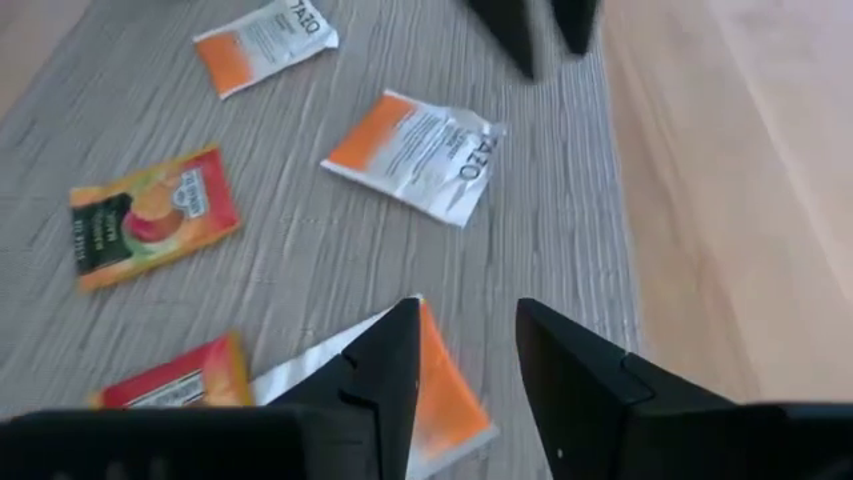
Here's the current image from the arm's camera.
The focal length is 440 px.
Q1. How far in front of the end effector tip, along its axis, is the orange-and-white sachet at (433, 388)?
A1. 43 millimeters along the approach axis.

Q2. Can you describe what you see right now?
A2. Several small tea-bag-like packets, some white and orange and others red and yellow-orange, lie scattered on a grey surface beyond black gripper fingers, with pale wood at the right.

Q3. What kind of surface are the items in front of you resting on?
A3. They are on a grey surface with a streaky, wood-grain look.

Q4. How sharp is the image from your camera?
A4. Somewhat blurry and soft

